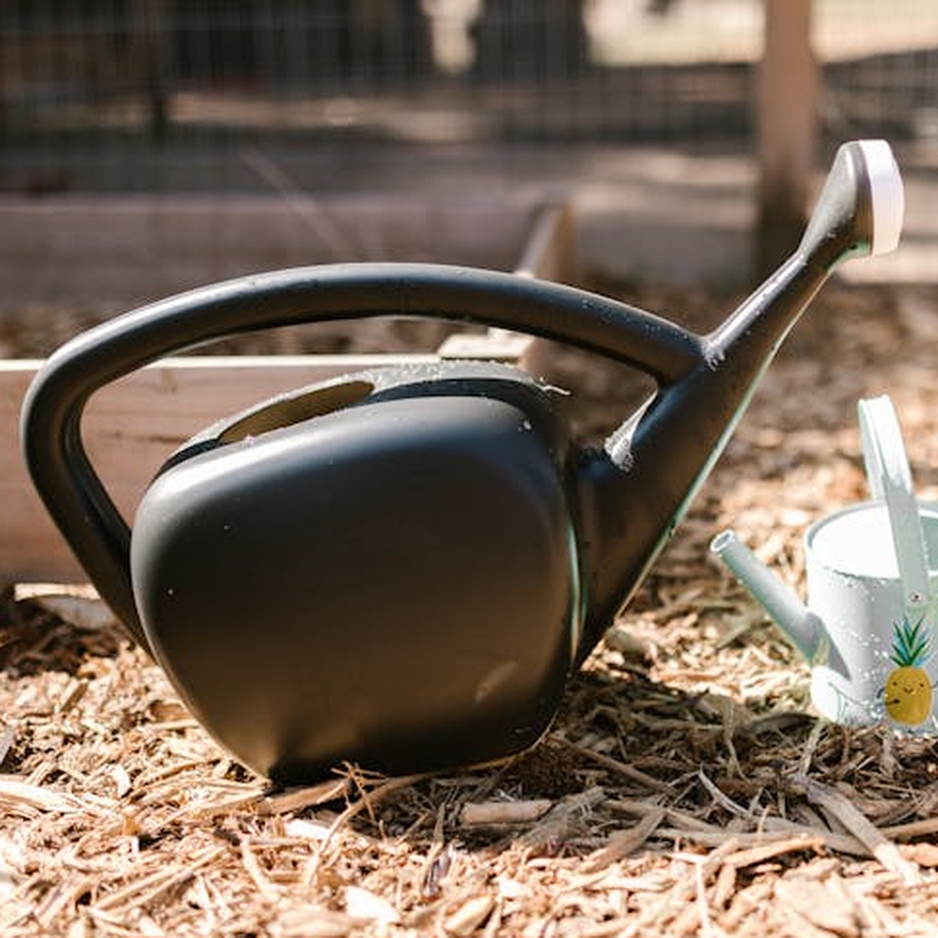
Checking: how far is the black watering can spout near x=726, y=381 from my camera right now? Its depth is about 142.4 cm.
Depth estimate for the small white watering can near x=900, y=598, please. Approximately 143.8 cm.
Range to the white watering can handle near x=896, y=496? It's about 139.6 cm away.
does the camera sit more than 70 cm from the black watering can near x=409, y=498 Yes.
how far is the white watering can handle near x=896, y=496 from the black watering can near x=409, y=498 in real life I'd say 29.3 cm.
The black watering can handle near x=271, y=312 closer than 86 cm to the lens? No.
